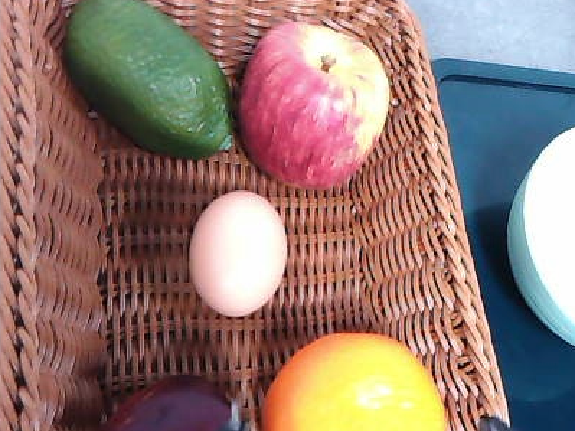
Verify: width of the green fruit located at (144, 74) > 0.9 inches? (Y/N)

Y

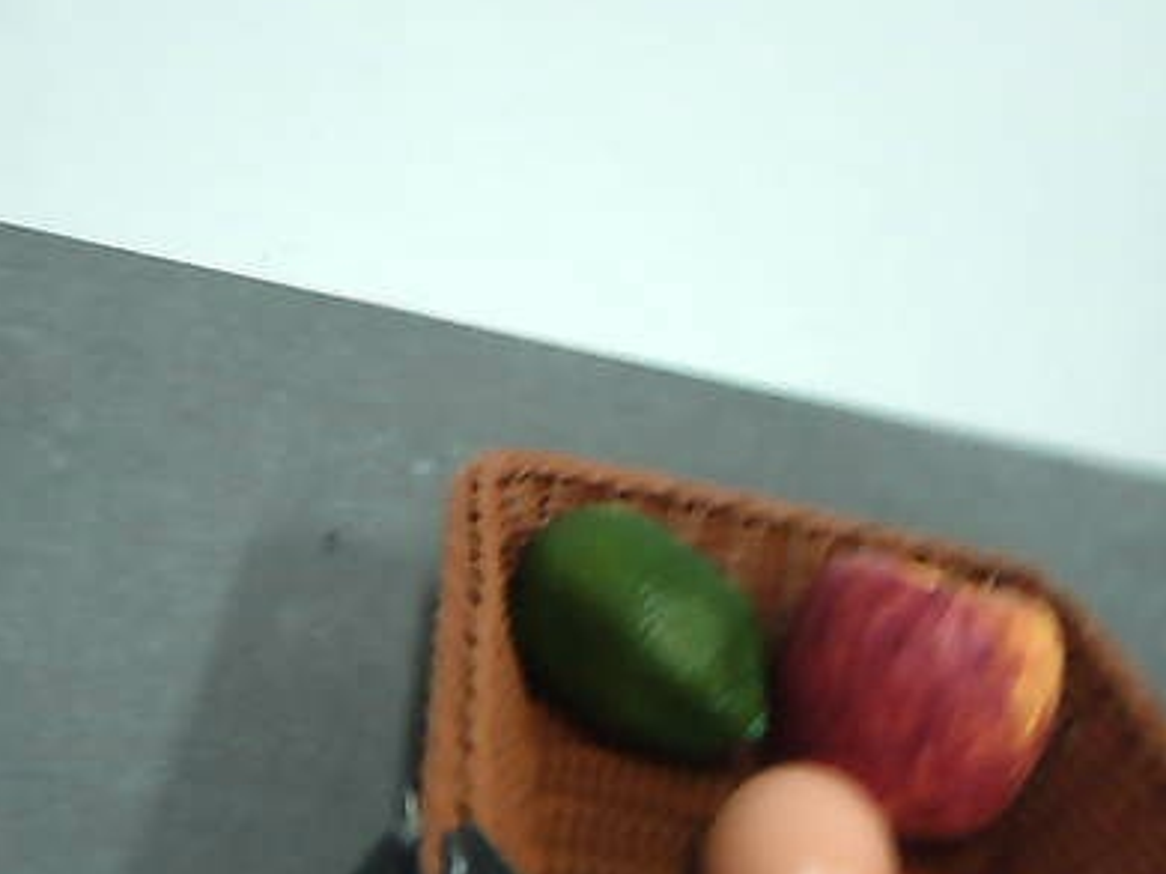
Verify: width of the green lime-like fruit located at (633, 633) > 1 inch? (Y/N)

Y

